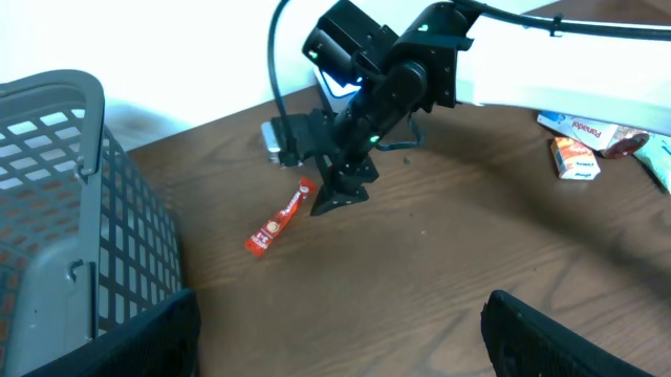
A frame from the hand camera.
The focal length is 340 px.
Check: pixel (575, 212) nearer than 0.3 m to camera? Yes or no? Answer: No
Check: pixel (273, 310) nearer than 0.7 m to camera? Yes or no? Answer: Yes
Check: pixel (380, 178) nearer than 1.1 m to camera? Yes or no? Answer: Yes
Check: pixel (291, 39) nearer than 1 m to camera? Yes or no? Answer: Yes
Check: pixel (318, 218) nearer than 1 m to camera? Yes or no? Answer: Yes
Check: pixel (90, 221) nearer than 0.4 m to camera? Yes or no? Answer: Yes
